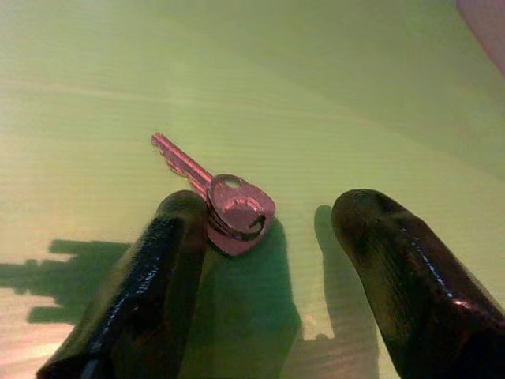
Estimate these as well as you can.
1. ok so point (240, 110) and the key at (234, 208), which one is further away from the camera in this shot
Point (240, 110) is deeper.
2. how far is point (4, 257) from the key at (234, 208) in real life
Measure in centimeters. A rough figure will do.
7 cm
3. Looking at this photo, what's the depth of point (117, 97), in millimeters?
Around 129 mm.
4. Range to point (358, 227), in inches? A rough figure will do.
Somewhere near 3 in.
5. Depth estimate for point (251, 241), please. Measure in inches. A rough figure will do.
About 4 in from the camera.
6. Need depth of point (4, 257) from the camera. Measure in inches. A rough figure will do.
I'd say 4 in.
